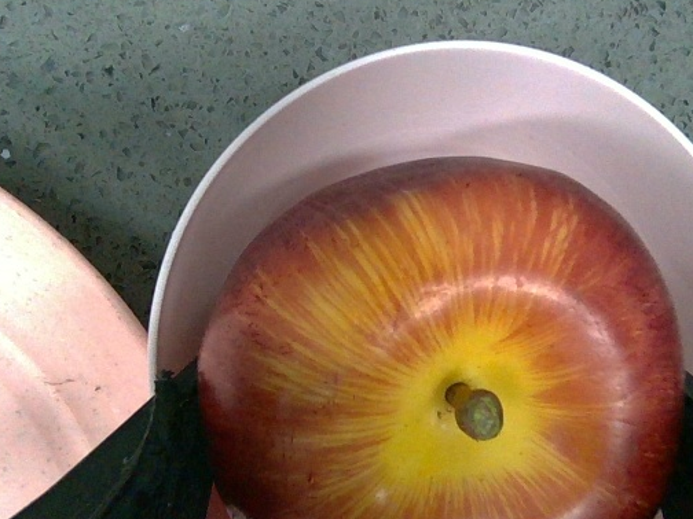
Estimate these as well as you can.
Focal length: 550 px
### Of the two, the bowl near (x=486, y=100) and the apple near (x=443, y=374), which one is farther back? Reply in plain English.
The bowl, I'd say.

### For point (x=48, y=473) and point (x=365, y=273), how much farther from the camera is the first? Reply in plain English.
Roughly 5.0 cm farther from the camera.

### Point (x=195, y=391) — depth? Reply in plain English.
It's about 8.5 cm away.

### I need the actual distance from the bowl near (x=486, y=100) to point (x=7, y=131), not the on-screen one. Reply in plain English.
Close to 11.4 cm.

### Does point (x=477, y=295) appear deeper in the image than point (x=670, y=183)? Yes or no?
no

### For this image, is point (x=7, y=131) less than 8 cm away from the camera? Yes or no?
no

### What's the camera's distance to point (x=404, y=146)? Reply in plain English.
Maybe 12.1 cm.

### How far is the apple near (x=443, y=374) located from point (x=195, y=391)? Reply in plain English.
Straight line: 3.9 cm.

